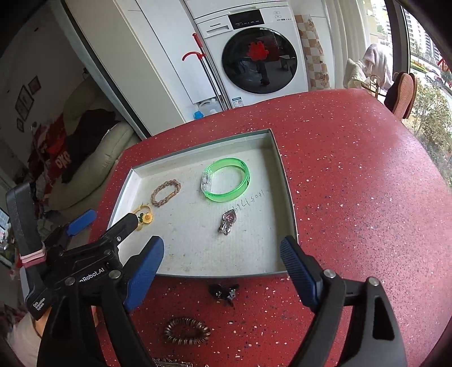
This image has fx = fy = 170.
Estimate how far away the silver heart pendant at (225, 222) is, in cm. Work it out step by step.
True size ≈ 3.4 cm
Edges: (221, 232), (233, 208)
Size in pixels = √((233 - 221)² + (232 - 208)²) = 27 px
Depth = focal length × true size / size in pixels = 170 × 3.4 / 27 = 21.4 cm
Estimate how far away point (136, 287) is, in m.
0.070
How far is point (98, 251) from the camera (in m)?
0.119
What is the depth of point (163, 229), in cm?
25.1
